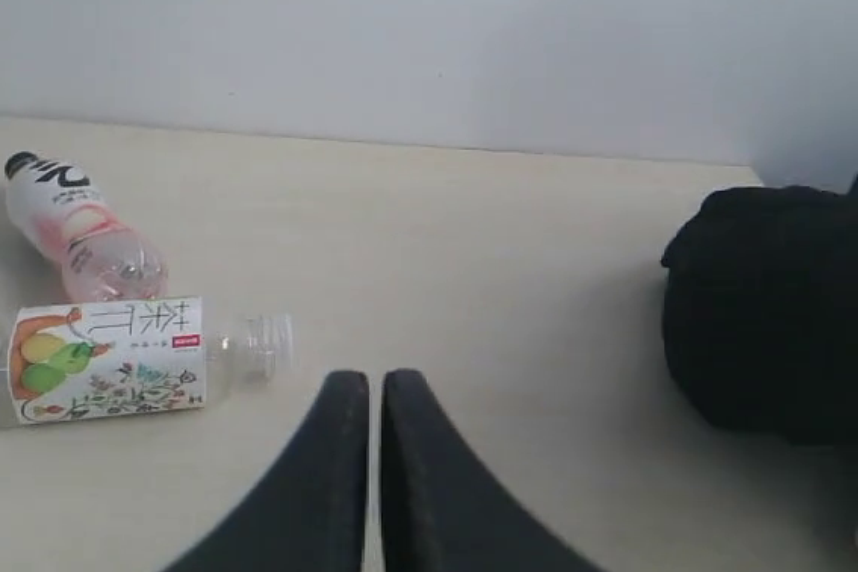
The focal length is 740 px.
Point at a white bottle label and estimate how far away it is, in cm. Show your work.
Pixel: (96, 359)
Endpoints: (8, 367), (205, 352)
Size in the image = √((205 - 8)² + (367 - 352)²) = 198 px
True size ≈ 11.2 cm
Depth = focal length × true size / size in the image = 740 × 11.2 / 198 = 41.9 cm
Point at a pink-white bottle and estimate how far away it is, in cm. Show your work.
Pixel: (56, 205)
Endpoints: (51, 259), (106, 207)
Size in the image = √((106 - 51)² + (259 - 207)²) = 76 px
True size ≈ 5.3 cm
Depth = focal length × true size / size in the image = 740 × 5.3 / 76 = 51.6 cm
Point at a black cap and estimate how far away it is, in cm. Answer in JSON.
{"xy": [21, 156], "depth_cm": 61.9}
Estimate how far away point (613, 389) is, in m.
0.53
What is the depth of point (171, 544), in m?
0.41
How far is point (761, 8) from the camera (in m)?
0.70
